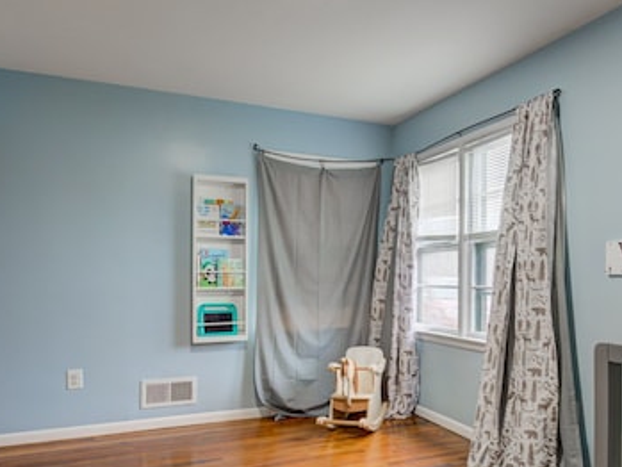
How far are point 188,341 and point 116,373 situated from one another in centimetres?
48

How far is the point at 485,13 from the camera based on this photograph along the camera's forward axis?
2519 mm

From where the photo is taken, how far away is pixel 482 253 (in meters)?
3.44

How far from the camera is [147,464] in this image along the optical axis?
3.11 m

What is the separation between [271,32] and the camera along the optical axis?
9.61 feet

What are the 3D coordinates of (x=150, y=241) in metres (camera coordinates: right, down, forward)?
(-1.05, 0.07, 3.93)

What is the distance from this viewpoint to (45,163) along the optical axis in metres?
3.79

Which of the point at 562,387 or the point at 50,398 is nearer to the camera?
the point at 562,387

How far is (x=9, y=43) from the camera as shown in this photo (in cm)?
332

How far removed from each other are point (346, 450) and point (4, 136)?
283 cm

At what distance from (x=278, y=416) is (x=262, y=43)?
2517 millimetres

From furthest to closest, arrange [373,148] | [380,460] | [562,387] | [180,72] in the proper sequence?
[373,148], [180,72], [380,460], [562,387]

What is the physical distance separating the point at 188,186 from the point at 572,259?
2.64 m

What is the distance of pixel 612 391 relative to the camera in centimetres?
145

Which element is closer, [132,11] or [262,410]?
[132,11]

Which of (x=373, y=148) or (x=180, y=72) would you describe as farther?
(x=373, y=148)

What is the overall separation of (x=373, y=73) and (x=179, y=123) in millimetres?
1443

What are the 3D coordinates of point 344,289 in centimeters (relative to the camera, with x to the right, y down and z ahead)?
(28, 45, 424)

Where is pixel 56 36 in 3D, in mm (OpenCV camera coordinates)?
(-1281, -1004, 3178)

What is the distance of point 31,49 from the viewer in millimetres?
3375

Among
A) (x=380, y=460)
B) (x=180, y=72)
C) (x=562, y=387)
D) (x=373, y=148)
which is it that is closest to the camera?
(x=562, y=387)

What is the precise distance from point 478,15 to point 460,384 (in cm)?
224

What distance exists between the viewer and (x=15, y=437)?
361cm
